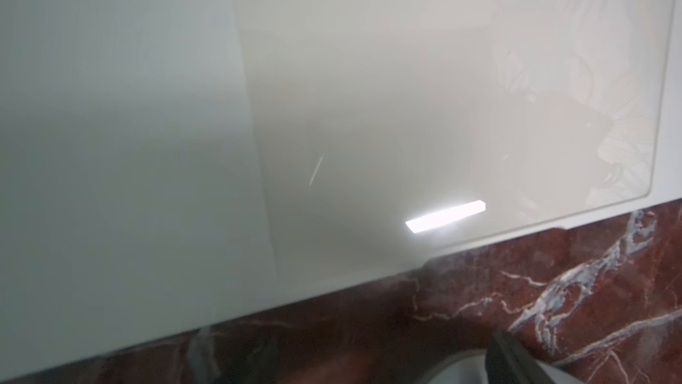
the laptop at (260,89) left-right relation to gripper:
Left.
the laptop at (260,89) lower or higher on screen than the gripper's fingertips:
Higher.
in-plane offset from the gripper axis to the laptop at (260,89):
Left by 0.028 m, up by 0.068 m.
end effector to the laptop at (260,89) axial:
0.011 m.
